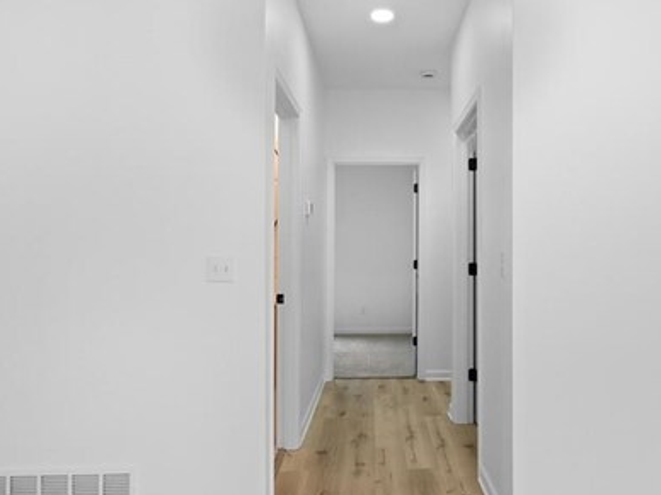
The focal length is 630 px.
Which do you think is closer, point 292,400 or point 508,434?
point 508,434

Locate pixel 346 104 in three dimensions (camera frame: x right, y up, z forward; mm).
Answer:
(154, 1248, 5640)

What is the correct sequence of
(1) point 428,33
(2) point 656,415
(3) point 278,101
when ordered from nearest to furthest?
1. (2) point 656,415
2. (3) point 278,101
3. (1) point 428,33

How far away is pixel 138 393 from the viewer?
8.45 ft

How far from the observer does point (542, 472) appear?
2353 mm

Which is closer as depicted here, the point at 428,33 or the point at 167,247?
the point at 167,247

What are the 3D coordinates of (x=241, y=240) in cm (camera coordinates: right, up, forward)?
(-35, 2, 257)

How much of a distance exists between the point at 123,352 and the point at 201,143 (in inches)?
34.9

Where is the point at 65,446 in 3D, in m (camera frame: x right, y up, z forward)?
(-1.04, -0.79, 2.58)

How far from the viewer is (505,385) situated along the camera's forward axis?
256cm

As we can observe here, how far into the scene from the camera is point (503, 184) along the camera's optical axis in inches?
104

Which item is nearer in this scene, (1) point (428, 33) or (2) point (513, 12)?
(2) point (513, 12)

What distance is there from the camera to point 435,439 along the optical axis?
12.6 ft

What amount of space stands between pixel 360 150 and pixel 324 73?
76 centimetres

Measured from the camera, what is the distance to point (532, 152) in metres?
2.40

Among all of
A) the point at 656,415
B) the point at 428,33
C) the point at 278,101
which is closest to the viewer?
the point at 656,415

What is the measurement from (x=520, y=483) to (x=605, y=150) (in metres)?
1.34

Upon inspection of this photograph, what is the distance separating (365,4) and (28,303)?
7.95 ft

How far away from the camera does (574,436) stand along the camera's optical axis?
2.36 metres

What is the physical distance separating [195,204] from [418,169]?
3440 mm

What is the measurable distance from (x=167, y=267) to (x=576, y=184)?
164cm

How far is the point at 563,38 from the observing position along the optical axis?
7.92ft

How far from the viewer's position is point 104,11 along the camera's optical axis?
264cm
